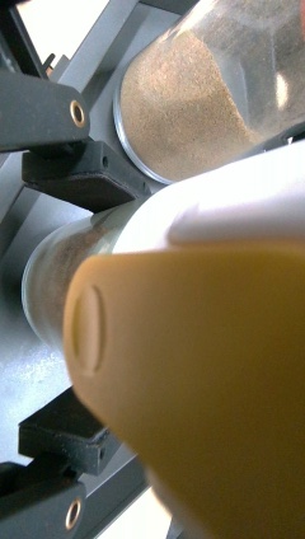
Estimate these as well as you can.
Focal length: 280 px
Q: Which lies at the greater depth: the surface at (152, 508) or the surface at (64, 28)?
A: The surface at (152, 508)
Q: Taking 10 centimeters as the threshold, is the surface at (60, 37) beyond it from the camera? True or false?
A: True
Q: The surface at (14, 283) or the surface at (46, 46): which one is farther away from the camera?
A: The surface at (46, 46)
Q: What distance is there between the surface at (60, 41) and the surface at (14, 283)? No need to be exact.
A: About 22 centimeters
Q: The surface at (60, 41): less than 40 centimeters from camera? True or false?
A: True
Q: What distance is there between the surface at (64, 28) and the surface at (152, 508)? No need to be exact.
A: About 48 centimeters
